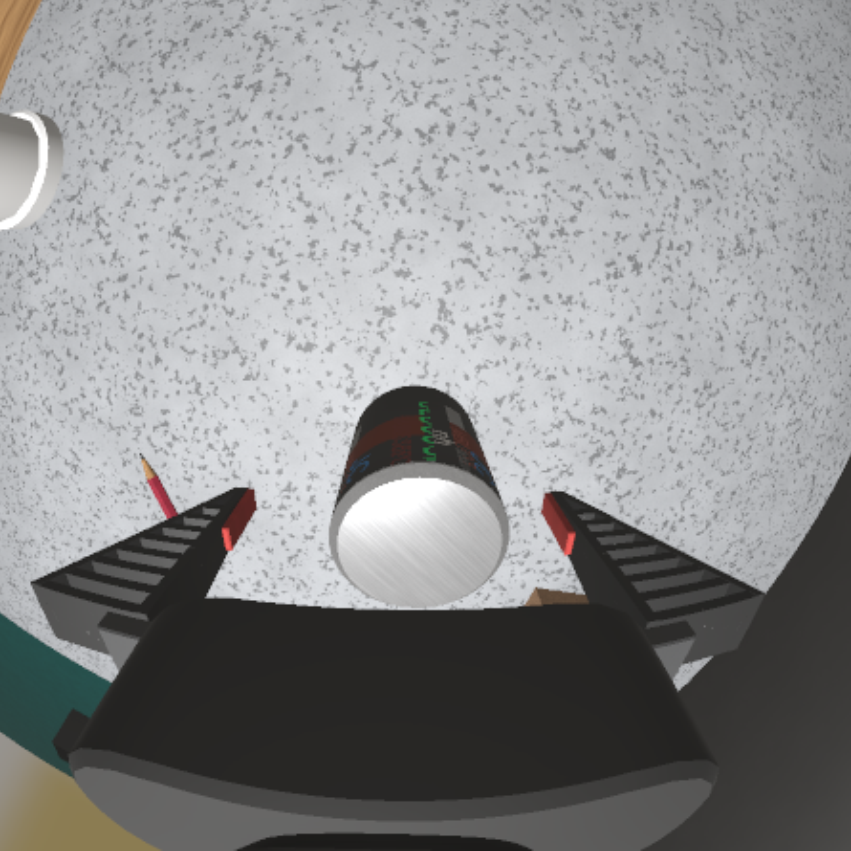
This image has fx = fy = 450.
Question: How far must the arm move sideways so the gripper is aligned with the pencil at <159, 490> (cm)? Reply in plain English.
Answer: For the fingers to line up with the pencil at <159, 490>, the hand should shift 17 cm left.

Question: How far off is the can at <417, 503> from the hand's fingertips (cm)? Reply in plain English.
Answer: The gap between the jaw tips and the can at <417, 503> is about 2 cm.

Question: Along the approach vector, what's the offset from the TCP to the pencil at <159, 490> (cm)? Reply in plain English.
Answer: Along the gripper's pointing direction, the pencil at <159, 490> lies ahead of the fingertips by 12 cm.

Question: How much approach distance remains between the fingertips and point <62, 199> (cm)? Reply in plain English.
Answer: The along-axis distance from the fingertips to point <62, 199> works out to 12 cm.

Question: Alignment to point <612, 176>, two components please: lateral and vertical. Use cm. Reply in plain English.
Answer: The in-plane displacement between the gripper axis and point <612, 176> amounts to 13 cm right and 14 cm up.

